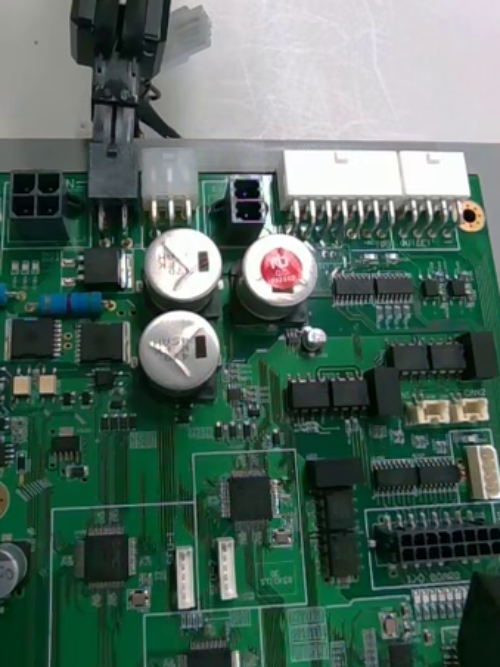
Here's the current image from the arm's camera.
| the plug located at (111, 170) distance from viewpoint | 13.5 centimeters |
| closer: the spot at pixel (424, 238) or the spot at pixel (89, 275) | the spot at pixel (89, 275) |
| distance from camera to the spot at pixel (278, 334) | 14.6 centimeters |
